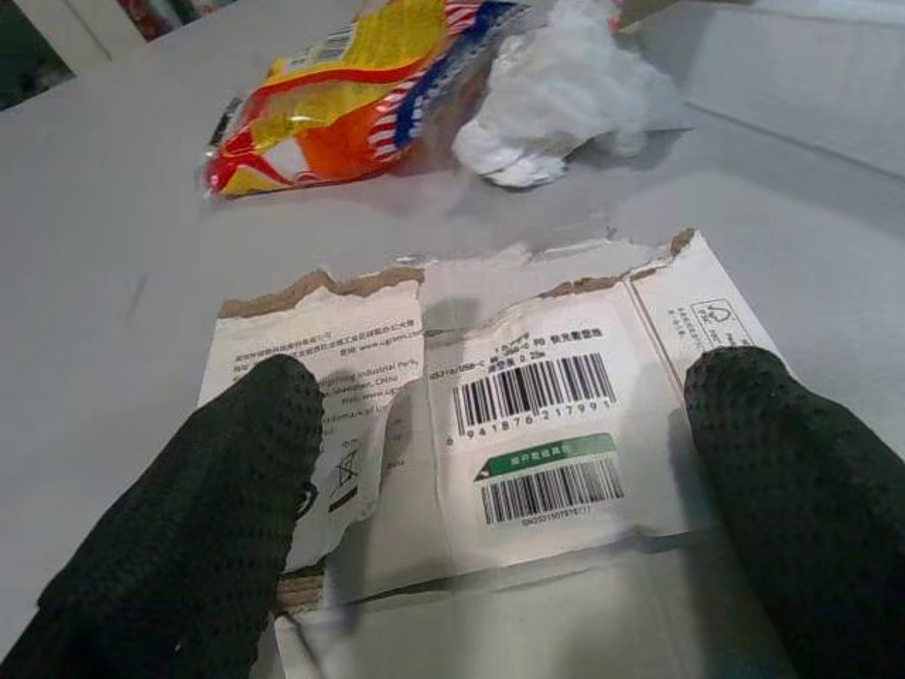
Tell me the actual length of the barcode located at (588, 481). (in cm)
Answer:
2.5
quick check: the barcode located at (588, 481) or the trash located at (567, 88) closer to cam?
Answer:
barcode
